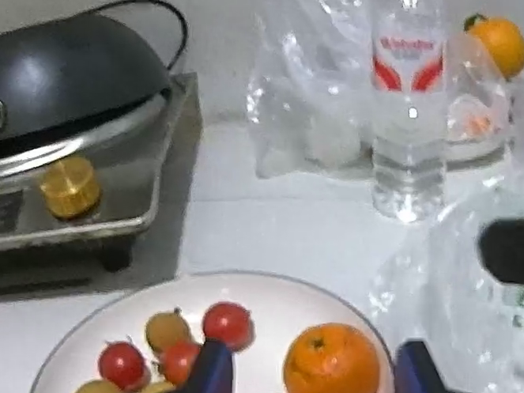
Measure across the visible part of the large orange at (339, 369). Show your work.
True span: about 4.4 cm
Edge pixels: (292, 344), (377, 390)
Span in the image = sqrt((377 - 292)^2 + (390 - 344)^2) = 97 px
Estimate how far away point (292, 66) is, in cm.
43.9
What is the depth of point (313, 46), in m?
0.428
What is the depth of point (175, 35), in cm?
64.3
